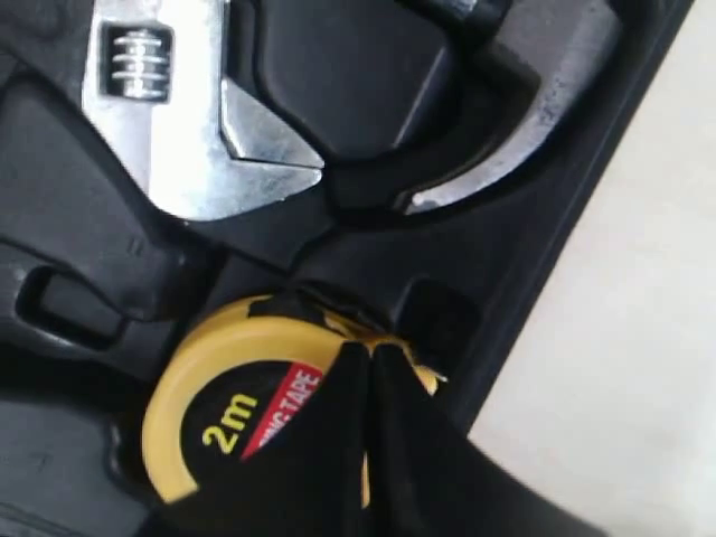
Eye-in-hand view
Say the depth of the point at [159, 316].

127mm

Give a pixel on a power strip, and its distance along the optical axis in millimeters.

Not found

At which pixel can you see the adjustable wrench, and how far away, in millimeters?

[189, 133], 119mm

